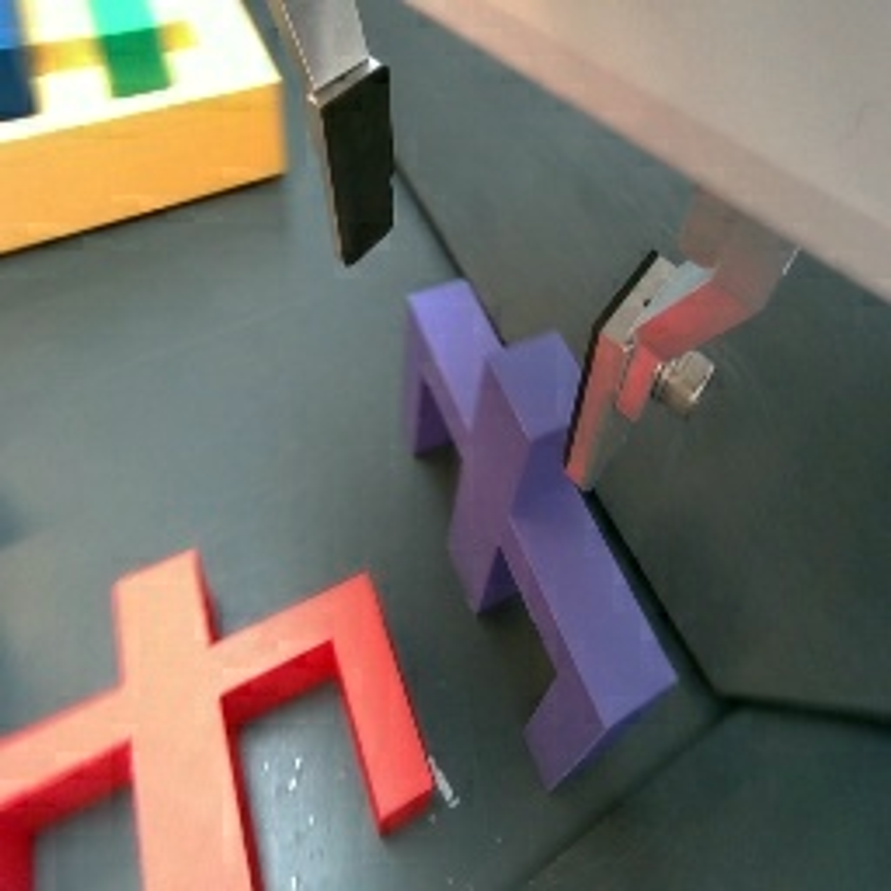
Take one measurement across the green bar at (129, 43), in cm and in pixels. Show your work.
Physical span ≈ 3.1 cm
Edge pixels: (101, 51), (158, 37)
Span in the image = √((158 - 101)² + (51 - 37)²) = 59 px
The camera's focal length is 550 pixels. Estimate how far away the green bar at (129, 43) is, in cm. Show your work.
Depth = focal length × physical span / span in the image = 550 × 3.1 / 59 = 28.9 cm
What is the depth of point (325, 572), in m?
0.26
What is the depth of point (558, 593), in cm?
18.7
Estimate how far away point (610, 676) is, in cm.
17.6
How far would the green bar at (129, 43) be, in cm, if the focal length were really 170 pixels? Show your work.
Depth = focal length × physical span / span in the image = 170 × 3.1 / 59 = 8.9 cm
